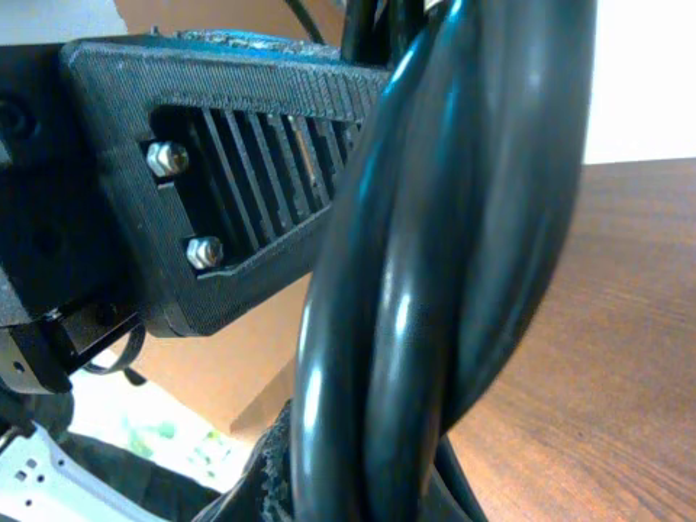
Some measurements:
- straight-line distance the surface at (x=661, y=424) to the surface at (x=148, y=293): 44 cm
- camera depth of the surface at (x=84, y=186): 10 cm
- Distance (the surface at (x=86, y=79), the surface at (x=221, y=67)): 3 cm
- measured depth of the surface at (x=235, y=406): 105 cm
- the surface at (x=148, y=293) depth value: 11 cm
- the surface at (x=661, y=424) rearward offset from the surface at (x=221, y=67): 31 cm
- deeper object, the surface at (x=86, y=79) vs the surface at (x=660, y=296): the surface at (x=660, y=296)
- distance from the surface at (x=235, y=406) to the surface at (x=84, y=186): 103 cm
